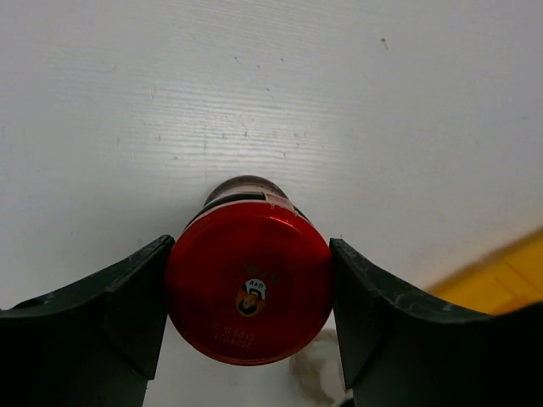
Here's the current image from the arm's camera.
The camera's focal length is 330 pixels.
So how much further back is the surface at (405, 172) than the surface at (359, 285), then?
A. 0.090 m
B. 0.191 m
C. 0.043 m
B
Is the surface at (98, 356) located more distant from the camera compared to the surface at (437, 357)?
A. Yes
B. No
A
The surface at (437, 270) vs the surface at (127, 221): is the first one nearer the camera?
A. No
B. Yes
A
Please report the distance between the lens and the surface at (327, 97).
A. 0.669 m
B. 0.269 m
C. 0.425 m
D. 0.171 m
B
